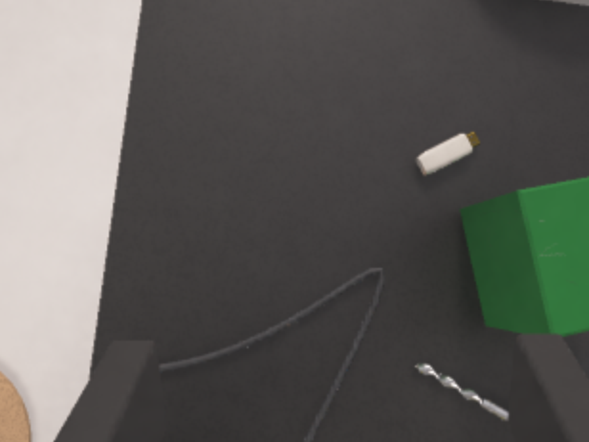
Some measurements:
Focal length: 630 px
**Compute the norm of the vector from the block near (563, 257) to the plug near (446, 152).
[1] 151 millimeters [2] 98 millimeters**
2

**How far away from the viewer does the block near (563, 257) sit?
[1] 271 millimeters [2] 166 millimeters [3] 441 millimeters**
1

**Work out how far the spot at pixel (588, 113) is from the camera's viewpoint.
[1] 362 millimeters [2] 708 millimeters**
1

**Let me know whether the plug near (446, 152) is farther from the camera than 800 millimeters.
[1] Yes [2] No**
2

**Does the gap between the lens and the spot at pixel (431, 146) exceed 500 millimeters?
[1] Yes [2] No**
2

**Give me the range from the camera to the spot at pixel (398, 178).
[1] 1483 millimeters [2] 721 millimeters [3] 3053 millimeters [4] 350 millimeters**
4

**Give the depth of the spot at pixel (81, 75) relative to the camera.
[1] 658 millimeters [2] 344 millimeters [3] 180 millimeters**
2

